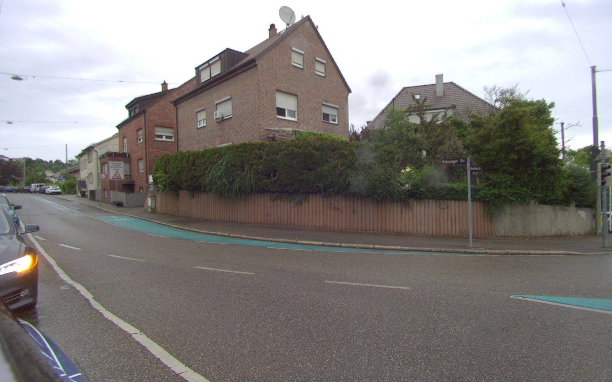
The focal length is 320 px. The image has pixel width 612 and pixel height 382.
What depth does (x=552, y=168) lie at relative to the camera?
48.4 feet

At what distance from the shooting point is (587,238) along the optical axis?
1465 cm

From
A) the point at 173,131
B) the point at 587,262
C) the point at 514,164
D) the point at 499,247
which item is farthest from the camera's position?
the point at 173,131

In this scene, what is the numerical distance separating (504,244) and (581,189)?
804 centimetres

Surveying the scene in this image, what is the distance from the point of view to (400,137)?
16.5 meters

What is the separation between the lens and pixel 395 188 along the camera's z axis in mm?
13938

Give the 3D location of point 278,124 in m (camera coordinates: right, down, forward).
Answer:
(-1.37, -3.82, 19.02)

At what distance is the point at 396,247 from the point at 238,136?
41.2 ft

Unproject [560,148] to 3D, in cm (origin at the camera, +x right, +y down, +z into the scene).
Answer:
(1136, -178, 1393)

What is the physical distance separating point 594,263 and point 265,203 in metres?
12.0

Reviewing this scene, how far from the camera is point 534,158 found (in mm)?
13473

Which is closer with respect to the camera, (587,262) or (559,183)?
(587,262)

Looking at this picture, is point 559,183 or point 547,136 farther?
point 559,183

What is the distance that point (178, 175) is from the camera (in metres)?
18.2

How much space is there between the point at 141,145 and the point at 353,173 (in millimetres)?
24251

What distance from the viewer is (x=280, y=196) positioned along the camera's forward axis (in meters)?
15.2

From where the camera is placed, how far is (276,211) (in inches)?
606

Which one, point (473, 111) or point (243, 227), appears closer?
point (473, 111)

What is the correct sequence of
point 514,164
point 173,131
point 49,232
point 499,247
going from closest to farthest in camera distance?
point 499,247
point 49,232
point 514,164
point 173,131

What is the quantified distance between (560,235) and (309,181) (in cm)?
1235

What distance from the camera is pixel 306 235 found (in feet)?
42.7

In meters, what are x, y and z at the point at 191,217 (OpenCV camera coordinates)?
(-6.39, 1.57, 18.49)

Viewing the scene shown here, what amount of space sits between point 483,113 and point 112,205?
97.7ft
